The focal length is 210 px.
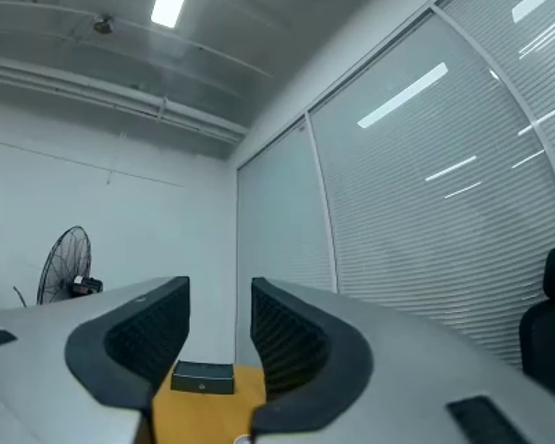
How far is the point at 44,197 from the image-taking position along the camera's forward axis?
1.179 metres

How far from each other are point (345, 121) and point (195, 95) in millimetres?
2152

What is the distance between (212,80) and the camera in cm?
201.0

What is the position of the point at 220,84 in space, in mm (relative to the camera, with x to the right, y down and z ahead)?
(-632, -1654, 2093)

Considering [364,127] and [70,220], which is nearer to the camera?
[364,127]

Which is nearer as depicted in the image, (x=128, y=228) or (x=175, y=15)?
(x=175, y=15)

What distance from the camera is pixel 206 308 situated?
1950 millimetres

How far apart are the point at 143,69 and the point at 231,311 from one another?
3090 millimetres

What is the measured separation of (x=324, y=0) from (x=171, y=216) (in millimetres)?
2687

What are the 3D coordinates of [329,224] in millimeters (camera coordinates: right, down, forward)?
(314, 21, 1314)

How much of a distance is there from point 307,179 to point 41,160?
2.542 metres

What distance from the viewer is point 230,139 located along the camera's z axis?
2.298 meters

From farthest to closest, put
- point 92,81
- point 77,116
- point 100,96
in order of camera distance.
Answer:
point 77,116 → point 100,96 → point 92,81

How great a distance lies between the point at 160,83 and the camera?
2.024 metres

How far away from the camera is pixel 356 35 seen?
1.132 metres

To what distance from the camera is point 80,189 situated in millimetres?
1428

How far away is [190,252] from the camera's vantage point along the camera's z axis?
2011 millimetres

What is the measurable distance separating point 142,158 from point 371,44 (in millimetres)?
2389

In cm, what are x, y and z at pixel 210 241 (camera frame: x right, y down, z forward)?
(-70.0, 22.2, 217.6)

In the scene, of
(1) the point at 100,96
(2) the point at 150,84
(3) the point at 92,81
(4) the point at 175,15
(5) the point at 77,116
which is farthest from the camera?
(2) the point at 150,84

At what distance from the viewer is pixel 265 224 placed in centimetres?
181.6

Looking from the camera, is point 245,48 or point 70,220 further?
point 245,48

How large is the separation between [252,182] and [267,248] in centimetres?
71.2
